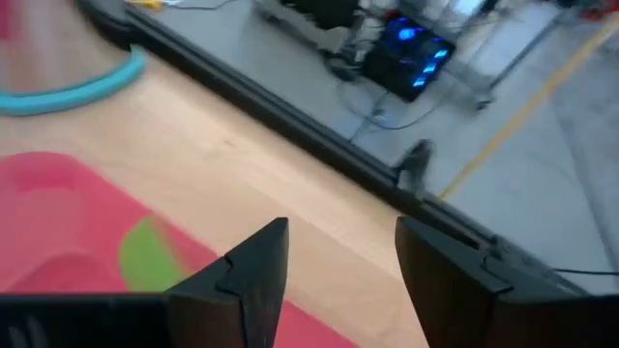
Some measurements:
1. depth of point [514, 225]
It's 1.790m away.
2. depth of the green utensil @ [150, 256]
It's 0.177m away.
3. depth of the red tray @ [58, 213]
It's 0.173m away.
